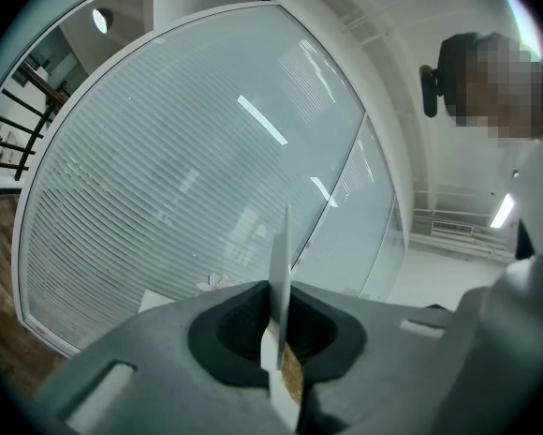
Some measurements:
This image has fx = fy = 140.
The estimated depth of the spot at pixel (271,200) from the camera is 55 cm.
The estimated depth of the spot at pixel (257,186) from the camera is 51 cm.
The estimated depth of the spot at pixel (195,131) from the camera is 37 cm.
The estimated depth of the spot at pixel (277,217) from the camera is 57 cm.
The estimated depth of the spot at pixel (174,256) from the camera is 39 cm.
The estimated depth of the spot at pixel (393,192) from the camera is 137 cm.
